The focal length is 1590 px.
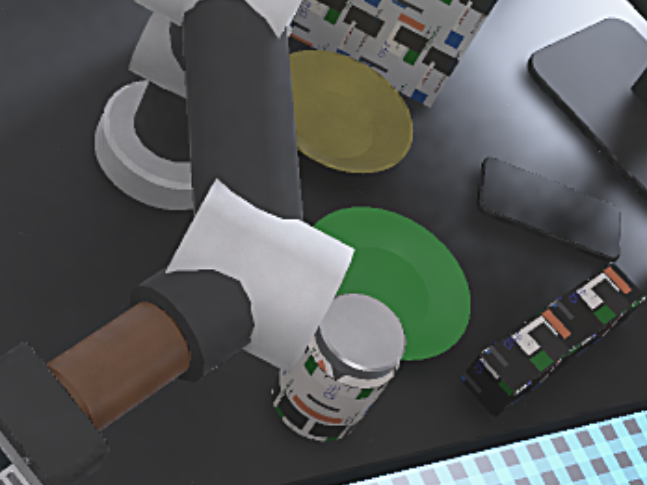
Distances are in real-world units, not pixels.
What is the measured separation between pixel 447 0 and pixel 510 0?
0.25 m

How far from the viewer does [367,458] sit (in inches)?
47.82

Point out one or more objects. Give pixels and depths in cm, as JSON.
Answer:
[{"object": "plate", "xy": [404, 275], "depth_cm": 133.3}, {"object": "jar", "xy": [341, 368], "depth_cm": 113.5}, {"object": "phone", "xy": [549, 210], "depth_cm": 143.9}]

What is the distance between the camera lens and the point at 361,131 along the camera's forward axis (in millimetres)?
1417

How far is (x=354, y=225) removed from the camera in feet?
4.38

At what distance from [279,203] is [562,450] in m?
1.54

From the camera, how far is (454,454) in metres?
1.27

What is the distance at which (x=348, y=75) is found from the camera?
143.9 centimetres

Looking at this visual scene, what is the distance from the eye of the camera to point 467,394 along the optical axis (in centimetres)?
128.7

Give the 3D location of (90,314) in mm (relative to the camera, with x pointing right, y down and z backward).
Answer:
(-175, 54, -1201)

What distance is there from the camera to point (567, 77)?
156.0 centimetres

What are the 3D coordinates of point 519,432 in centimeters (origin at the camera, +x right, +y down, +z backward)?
(16.0, 15.5, -129.2)

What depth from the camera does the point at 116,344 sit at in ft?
2.98
